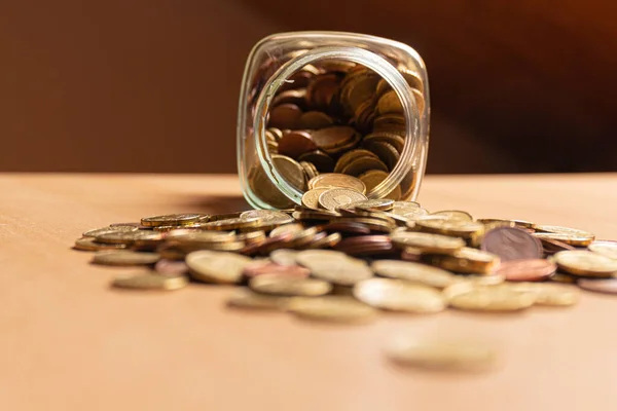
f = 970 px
### Estimate the distance between the camera and the copper coin near (x=275, y=269).
10.0 inches

### What's the range from the camera to the coin on table near (x=442, y=353)?
8.4 inches

### Which one is closer to the lens, pixel (x=267, y=283) or the glass jar near (x=330, y=116), in this image?
pixel (x=267, y=283)

